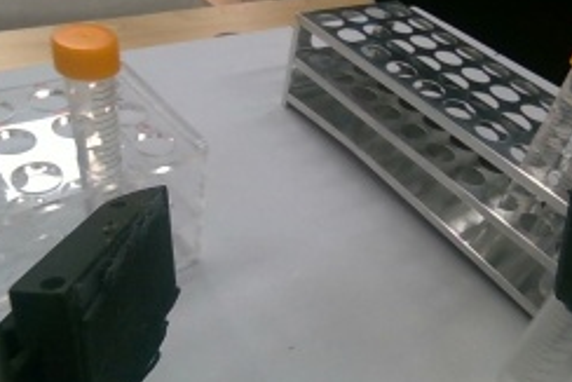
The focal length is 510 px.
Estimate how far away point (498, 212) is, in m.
0.267
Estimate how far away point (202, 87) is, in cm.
38.9
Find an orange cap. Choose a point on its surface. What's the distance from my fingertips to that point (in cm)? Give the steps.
Where the fingertips would meet: pixel (359, 218), depth: about 11.2 cm
Orange cap: pixel (85, 41), depth: about 16.5 cm
Forward = object depth - fingertip depth = 16.5 - 11.2 = 5.3 cm
Right of the fingertips: about -8.4 cm
Down from the fingertips: about -5.7 cm
Total distance = sqrt(forward^2 + right^2 + down^2) = sqrt(5.3^2 + (-8.4)^2 + (-5.7)^2) = 11.5 cm
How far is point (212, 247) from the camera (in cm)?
27.3
